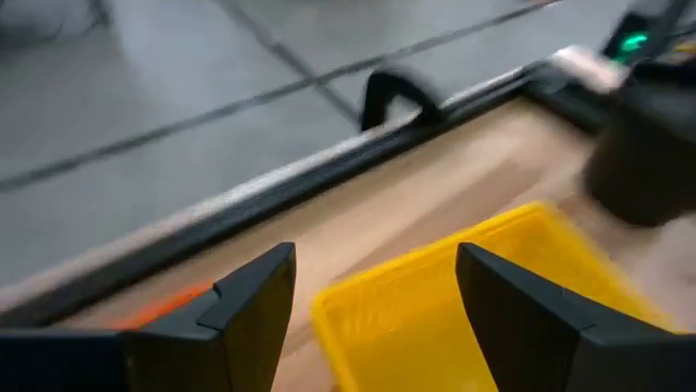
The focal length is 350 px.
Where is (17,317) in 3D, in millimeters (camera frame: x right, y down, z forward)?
(-200, 71, 210)

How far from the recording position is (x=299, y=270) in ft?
0.818

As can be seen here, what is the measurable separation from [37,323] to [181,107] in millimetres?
1668

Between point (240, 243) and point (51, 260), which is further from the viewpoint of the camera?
point (51, 260)

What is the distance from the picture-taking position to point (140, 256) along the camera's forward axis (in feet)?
0.793

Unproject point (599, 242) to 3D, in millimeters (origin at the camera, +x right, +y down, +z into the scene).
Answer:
(202, 35, 282)

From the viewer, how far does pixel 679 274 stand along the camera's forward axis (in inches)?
10.43

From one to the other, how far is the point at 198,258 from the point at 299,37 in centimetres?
223.0

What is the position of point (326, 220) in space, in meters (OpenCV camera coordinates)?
(-0.019, 0.017, 0.280)

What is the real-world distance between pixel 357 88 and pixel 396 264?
1795mm

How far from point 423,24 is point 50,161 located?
2255mm

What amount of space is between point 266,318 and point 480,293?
0.053 m

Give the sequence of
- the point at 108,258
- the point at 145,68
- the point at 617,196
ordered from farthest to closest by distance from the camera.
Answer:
the point at 145,68 → the point at 617,196 → the point at 108,258

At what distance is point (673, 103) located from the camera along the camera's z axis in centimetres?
24.6

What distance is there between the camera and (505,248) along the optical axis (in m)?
0.217

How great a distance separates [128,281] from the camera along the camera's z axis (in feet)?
0.772

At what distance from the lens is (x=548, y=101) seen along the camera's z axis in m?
0.390

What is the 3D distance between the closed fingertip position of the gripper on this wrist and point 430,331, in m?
0.131

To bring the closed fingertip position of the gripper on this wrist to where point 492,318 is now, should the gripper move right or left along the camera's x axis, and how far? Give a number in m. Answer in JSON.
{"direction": "right", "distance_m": 0.024}

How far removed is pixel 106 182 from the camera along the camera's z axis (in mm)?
1353

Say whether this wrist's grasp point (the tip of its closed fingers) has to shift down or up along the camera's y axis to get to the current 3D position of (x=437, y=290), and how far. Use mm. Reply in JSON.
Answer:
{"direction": "down", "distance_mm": 37}

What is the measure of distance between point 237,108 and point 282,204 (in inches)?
61.42

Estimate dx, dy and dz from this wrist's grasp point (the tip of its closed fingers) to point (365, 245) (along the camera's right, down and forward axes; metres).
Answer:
(0.002, 0.016, 0.156)

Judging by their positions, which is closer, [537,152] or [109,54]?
[537,152]

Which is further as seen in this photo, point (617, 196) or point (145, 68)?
point (145, 68)

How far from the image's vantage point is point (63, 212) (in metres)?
1.247

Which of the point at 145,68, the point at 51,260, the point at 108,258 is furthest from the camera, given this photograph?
the point at 145,68
